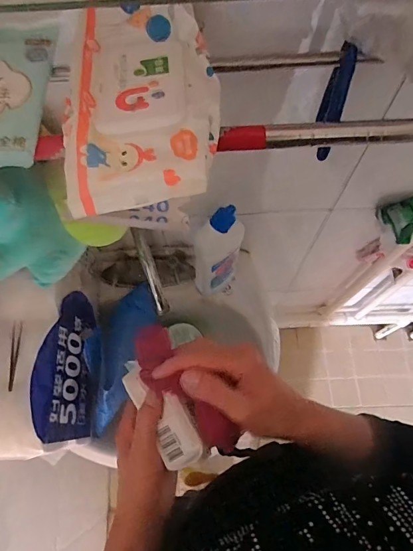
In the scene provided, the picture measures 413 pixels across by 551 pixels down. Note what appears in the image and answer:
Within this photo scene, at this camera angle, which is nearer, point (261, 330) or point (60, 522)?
point (261, 330)

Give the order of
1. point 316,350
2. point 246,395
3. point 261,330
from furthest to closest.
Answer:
point 316,350 > point 261,330 > point 246,395

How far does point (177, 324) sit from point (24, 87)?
54.6cm

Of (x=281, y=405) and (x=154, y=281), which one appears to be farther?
(x=154, y=281)

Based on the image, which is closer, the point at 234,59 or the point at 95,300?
the point at 234,59

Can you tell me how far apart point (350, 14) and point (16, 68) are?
26.2 centimetres

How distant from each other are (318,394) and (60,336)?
1061 mm

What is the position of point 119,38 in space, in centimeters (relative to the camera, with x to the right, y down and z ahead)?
(-7.1, -19.2, 31.5)

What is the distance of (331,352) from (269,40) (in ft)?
4.14

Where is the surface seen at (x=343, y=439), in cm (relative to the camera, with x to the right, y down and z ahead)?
(12.9, 15.5, 36.6)

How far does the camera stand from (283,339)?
1.47 meters

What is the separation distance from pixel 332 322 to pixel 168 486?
95.4 centimetres

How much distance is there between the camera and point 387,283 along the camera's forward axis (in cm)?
103.2

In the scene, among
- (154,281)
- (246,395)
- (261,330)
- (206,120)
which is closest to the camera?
(206,120)

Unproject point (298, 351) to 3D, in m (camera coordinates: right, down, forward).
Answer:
(0.345, 0.285, 1.458)

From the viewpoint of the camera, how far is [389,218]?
2.114 ft

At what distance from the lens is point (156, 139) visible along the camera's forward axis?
0.27 metres

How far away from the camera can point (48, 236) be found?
1.454 feet

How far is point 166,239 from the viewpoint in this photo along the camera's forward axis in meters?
0.74

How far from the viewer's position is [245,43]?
36.7 cm

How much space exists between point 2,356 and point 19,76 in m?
0.35

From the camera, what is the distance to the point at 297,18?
1.096 ft

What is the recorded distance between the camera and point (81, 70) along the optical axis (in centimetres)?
29.0
